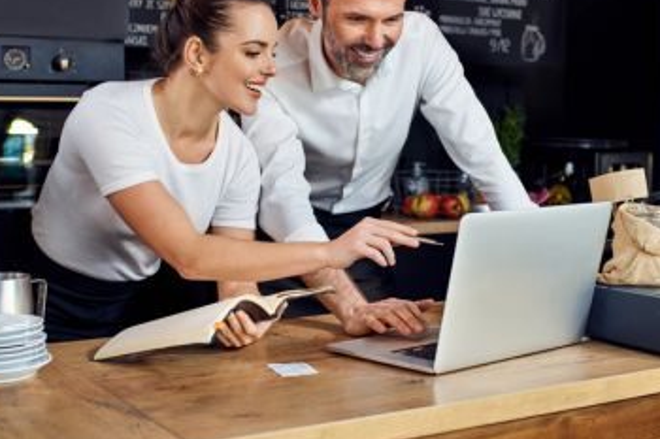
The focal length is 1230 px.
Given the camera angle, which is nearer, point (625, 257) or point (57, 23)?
point (625, 257)

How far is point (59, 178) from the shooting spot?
2.66m

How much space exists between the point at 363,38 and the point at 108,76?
131 centimetres

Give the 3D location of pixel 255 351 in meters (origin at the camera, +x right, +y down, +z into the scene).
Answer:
(-0.12, 0.22, 2.08)

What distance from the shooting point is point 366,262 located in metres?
3.52

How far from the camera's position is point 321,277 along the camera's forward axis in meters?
2.44

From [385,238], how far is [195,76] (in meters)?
0.66

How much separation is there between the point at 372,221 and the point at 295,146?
2.70 ft

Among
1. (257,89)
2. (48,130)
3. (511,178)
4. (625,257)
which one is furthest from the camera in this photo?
(48,130)

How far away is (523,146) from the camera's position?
5.31m

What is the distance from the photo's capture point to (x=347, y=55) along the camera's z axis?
2.94m

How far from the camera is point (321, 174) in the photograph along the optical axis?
364 centimetres

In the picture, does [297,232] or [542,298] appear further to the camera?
[297,232]

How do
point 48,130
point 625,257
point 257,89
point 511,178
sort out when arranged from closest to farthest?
point 625,257 < point 257,89 < point 511,178 < point 48,130

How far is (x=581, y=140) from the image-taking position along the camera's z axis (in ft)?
16.7

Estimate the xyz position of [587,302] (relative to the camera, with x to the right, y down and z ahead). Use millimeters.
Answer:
(440, 142, 2072)

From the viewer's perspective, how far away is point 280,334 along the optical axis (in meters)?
2.22

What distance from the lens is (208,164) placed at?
253 centimetres

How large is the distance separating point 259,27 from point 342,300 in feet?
1.92

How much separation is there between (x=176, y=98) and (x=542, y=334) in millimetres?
922

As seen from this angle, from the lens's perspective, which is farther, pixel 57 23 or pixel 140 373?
pixel 57 23

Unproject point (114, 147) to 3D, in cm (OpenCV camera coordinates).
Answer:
(-40, -13, 232)

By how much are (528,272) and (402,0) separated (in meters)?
1.13
